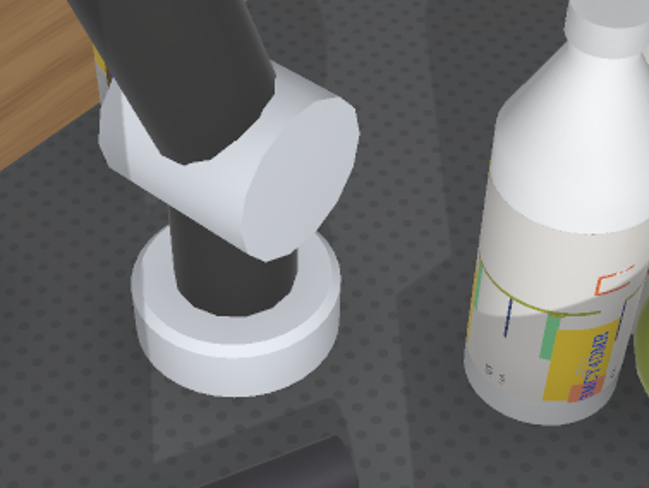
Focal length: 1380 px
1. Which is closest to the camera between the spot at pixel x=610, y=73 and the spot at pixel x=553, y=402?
spot at pixel x=610, y=73
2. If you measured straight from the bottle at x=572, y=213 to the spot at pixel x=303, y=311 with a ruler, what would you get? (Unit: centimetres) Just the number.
14
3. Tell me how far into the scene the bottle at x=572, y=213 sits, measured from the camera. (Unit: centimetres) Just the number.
51
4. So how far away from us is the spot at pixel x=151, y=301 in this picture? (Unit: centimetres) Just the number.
60
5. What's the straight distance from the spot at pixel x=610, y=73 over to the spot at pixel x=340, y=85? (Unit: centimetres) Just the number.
29
